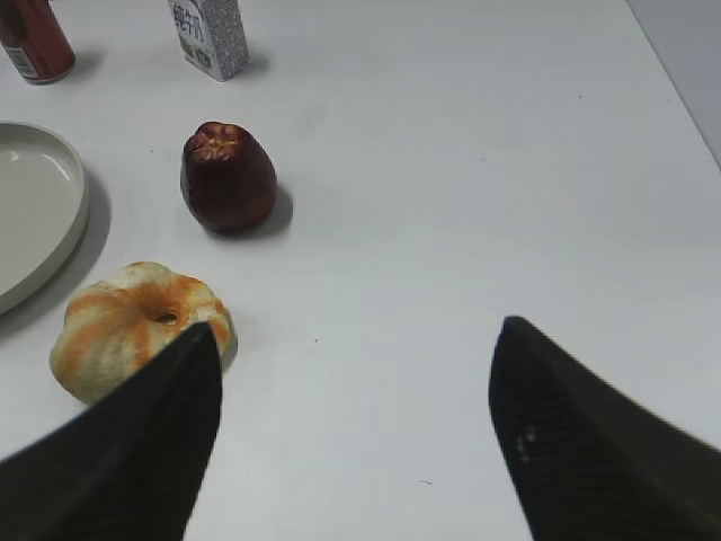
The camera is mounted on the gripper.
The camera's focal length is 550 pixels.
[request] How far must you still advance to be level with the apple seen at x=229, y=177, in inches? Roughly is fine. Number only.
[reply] 11
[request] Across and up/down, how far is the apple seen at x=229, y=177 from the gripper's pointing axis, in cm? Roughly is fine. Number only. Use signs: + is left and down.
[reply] (8, 4)
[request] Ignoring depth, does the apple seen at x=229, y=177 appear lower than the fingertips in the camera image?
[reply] no
